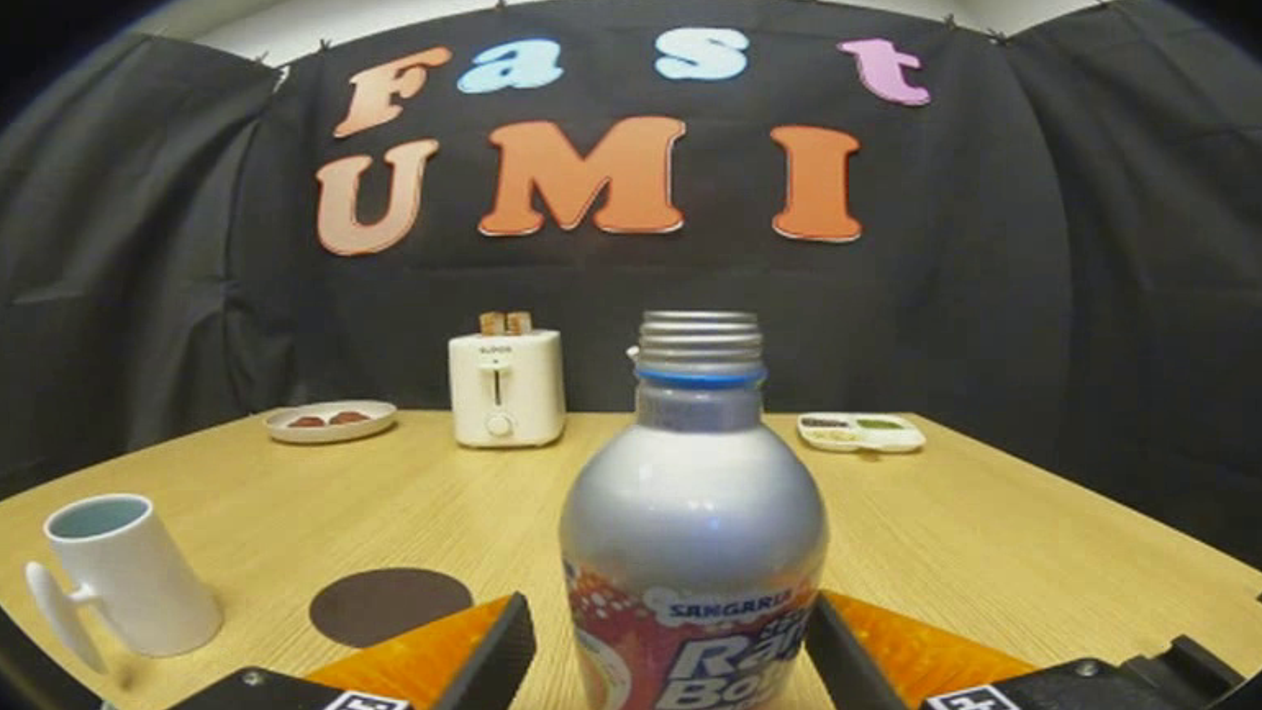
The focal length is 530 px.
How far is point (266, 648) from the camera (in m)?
0.199
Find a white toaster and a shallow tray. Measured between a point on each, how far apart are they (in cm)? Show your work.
White toaster: pixel (507, 386), depth ≈ 67.5 cm
Shallow tray: pixel (861, 432), depth ≈ 67.4 cm
Difference across the image ≈ 47.7 cm
Depth difference = 67.5 - 67.4 = 0.1 cm
Total distance = sqrt(difference across the image^2 + depth difference^2) = sqrt(47.7^2 + 0.1^2) = 47.7 cm
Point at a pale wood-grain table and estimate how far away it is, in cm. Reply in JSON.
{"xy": [1000, 530], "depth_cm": 36.5}
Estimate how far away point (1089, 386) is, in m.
0.751
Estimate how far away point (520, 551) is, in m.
0.376
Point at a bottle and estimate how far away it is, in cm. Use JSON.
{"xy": [692, 546], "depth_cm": 11.4}
